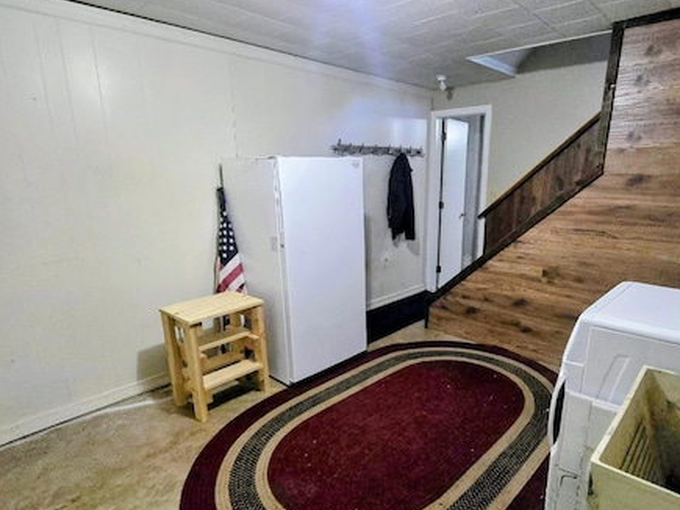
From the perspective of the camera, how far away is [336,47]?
10.1 ft

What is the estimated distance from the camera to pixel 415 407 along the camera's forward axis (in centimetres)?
245

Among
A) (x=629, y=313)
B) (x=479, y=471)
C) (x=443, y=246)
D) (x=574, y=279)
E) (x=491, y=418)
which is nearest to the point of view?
(x=629, y=313)

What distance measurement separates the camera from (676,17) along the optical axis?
217cm

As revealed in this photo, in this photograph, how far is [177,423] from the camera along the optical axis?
8.17 feet

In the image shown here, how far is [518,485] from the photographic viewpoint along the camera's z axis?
5.81ft

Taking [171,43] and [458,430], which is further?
[171,43]

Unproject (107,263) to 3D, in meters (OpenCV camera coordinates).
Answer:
(-1.38, 0.07, 2.64)

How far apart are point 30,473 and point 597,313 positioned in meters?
2.67

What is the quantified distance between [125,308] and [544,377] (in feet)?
9.39

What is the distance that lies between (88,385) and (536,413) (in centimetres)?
276

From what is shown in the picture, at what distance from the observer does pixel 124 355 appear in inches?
108

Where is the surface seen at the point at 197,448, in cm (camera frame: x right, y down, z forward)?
(-75, 106, 225)

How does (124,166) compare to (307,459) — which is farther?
(124,166)

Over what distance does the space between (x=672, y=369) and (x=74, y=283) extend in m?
2.87

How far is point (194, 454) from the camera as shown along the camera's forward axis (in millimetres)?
2197

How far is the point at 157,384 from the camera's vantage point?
288cm

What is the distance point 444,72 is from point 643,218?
2.16m

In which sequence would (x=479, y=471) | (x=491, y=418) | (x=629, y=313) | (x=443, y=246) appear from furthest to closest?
(x=443, y=246) > (x=491, y=418) > (x=479, y=471) > (x=629, y=313)

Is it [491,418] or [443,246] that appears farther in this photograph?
[443,246]

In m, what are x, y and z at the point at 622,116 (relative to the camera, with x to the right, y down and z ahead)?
(1.80, -0.87, 2.41)

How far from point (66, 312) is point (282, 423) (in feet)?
4.60

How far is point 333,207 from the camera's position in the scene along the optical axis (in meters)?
2.87
